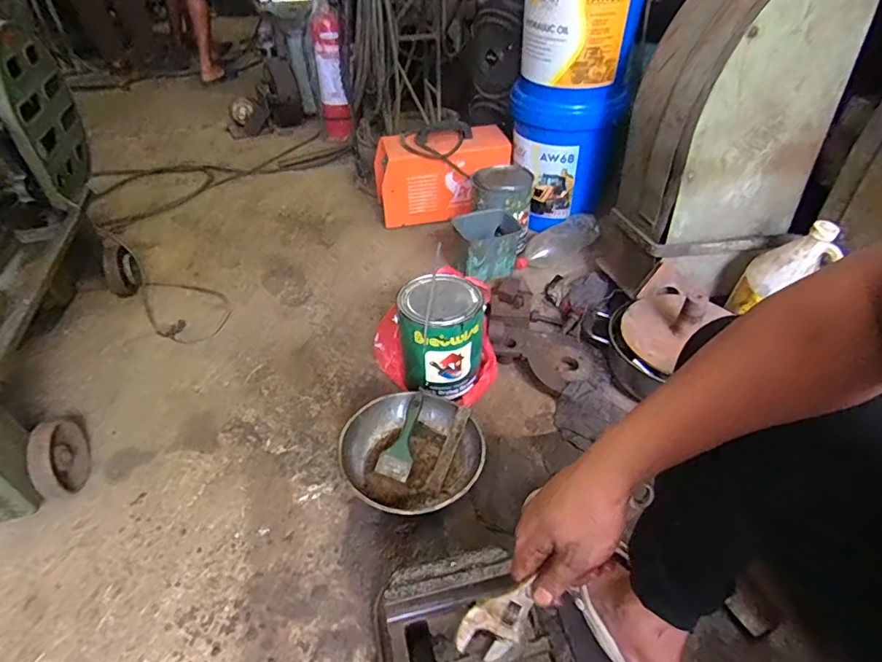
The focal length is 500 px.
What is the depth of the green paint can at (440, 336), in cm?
98.4
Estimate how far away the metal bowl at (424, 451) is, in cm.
87.2
